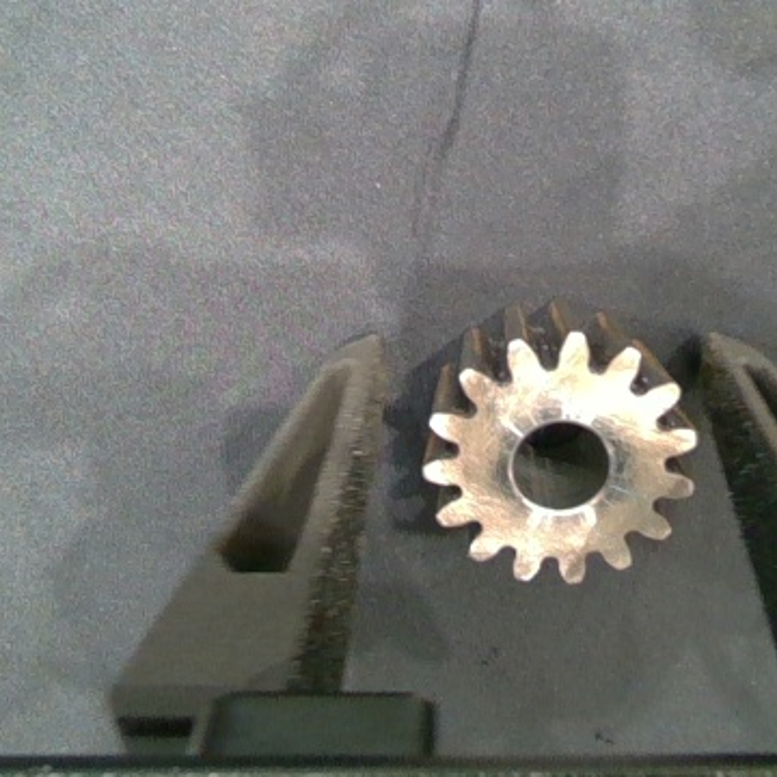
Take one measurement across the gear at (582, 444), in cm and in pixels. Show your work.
Physical size ≈ 3.7 cm
Edge pixels: (433, 432), (683, 453)
Apparent size = √((683 - 433)² + (453 - 432)²) = 251 px
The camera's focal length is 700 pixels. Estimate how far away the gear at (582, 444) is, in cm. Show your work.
Depth = focal length × physical size / apparent size = 700 × 3.7 / 251 = 10.3 cm
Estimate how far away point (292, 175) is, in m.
0.115
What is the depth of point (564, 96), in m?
0.111
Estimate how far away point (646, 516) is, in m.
0.107
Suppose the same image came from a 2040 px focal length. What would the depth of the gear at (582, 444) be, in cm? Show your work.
Depth = focal length × physical size / apparent size = 2040 × 3.7 / 251 = 30.1 cm
